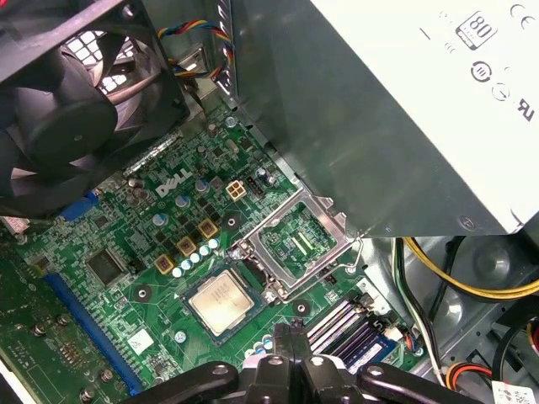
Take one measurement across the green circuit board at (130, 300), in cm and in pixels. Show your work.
Real span: about 18.1 cm
Edges: (20, 377), (296, 185)
Apparent span = sqrt((296 - 20)^2 + (377 - 185)^2) = 336 px
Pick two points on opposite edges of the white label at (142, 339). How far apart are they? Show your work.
Real span: about 1.4 cm
Edges: (132, 348), (149, 335)
Apparent span = sqrt((149 - 132)^2 + (348 - 335)^2) = 21 px
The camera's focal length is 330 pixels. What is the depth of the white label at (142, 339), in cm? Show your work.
Distance = focal length * real span / apparent span = 330 * 1.4 / 21 = 22.0 cm
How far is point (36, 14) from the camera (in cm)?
9.0
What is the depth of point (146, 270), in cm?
22.2
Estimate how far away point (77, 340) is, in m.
0.190
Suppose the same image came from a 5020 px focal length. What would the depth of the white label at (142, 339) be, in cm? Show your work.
Distance = focal length * real span / apparent span = 5020 * 1.4 / 21 = 334.7 cm
